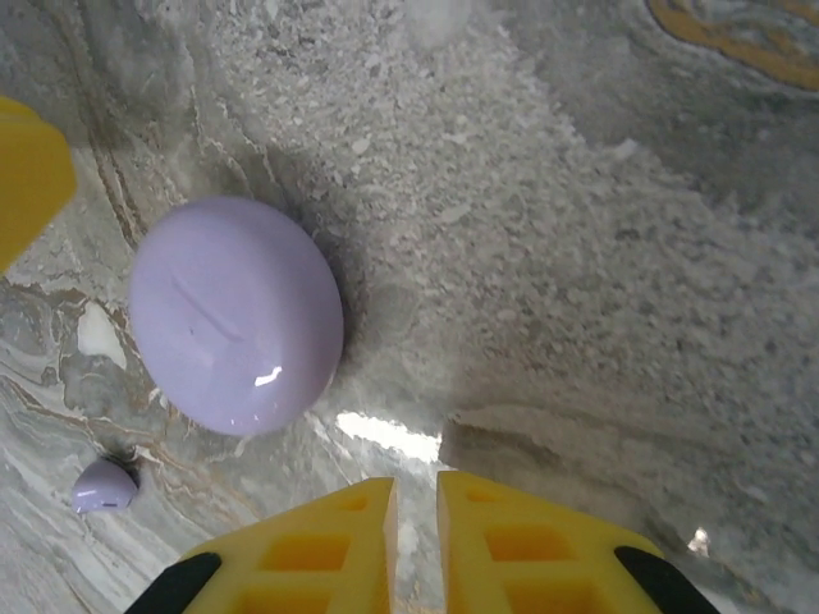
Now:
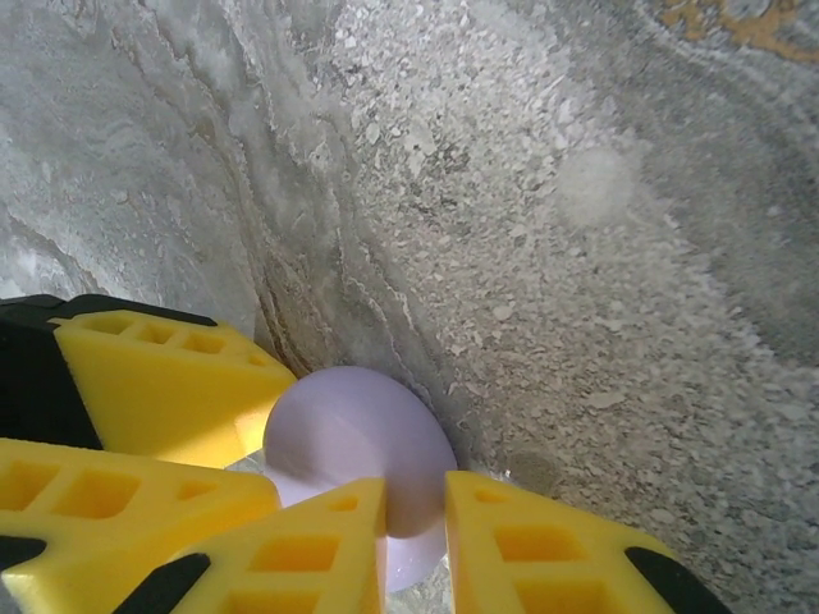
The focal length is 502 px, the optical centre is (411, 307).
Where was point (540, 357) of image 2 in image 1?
[396, 184]
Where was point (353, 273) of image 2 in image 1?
[210, 132]
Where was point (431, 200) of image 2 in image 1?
[289, 41]
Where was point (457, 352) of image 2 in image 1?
[318, 196]
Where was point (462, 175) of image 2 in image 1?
[319, 11]
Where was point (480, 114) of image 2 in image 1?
out of view
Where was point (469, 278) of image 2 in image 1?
[327, 116]
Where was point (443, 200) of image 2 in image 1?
[301, 39]
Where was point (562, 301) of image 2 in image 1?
[414, 124]
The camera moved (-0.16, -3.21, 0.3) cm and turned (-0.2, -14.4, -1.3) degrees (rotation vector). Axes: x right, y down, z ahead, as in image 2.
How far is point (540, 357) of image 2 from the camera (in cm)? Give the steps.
In image 1: (396, 184)
Lens distortion: small
With the camera's turn undone = (396, 184) rotated by (0.2, 14.4, 1.3) degrees = (527, 180)
Shift in y = 180 - 357 = -177 px
Pixels from centre = 180 - 307 = -127 px
Depth = (focal length × move down - pixels from centre × move ahead) / shift = (502 × (-3.21) - (-127) × 0.3) / (-177) = (-1611.42 - (-38.1)) / (-177) = -1573.32 / (-177) = 8.9 cm
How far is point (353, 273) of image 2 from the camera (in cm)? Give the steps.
In image 1: (210, 132)
Lens distortion: small
With the camera's turn undone = (210, 132) rotated by (0.2, 14.4, 1.3) degrees = (349, 138)
Shift in y = 138 - 273 = -135 px
Pixels from centre = 138 - 307 = -169 px
Depth = (focal length × move down - pixels from centre × move ahead) / shift = (502 × (-3.21) - (-169) × 0.3) / (-135) = (-1611.42 - (-50.7)) / (-135) = -1560.72 / (-135) = 11.6 cm
